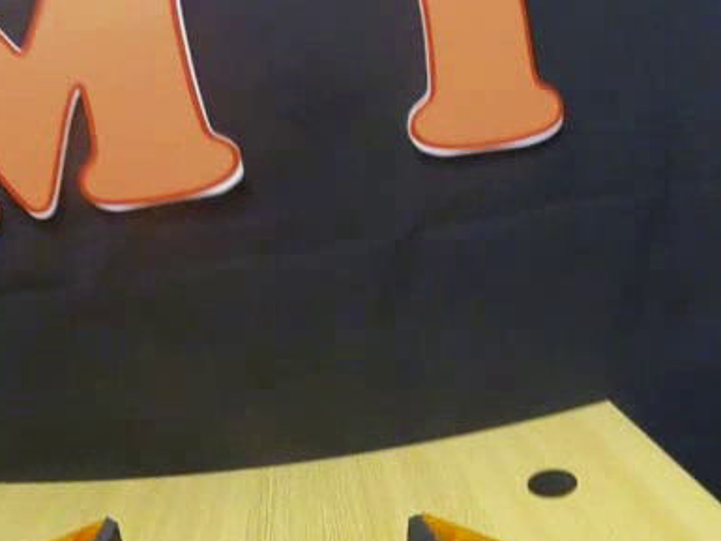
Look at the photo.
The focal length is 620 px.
The image puts the black cloth wall at pixel 264,330 at a depth of 0.606 meters.
From where the picture was taken, point 454,354 is about 0.649 meters away.
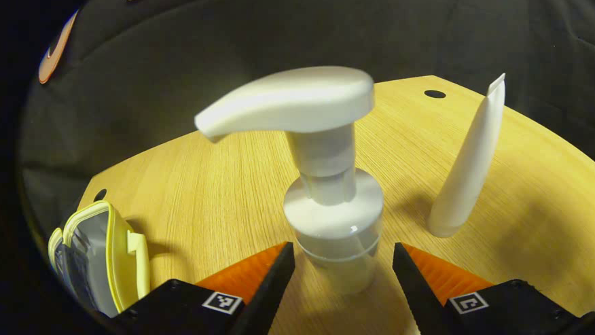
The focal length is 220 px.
The image puts the white tube at pixel 471,162 at a depth of 0.115 meters.
From where the picture was taken, point 202,201 is about 0.286 meters away.
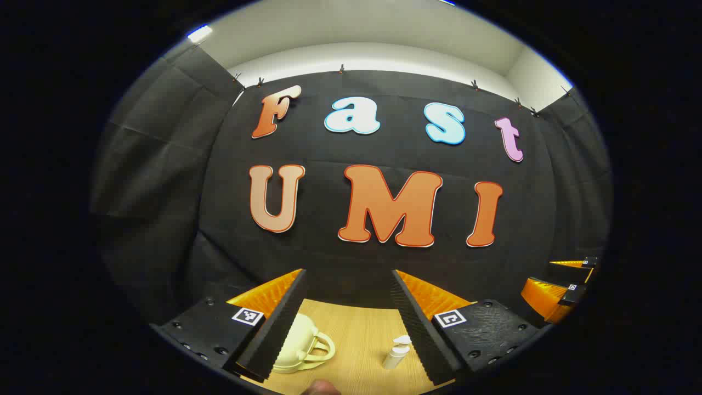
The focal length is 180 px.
The image puts point 487,119 at a depth of 0.565 meters.
From where the picture was taken, point 256,182 is about 0.733 meters away.
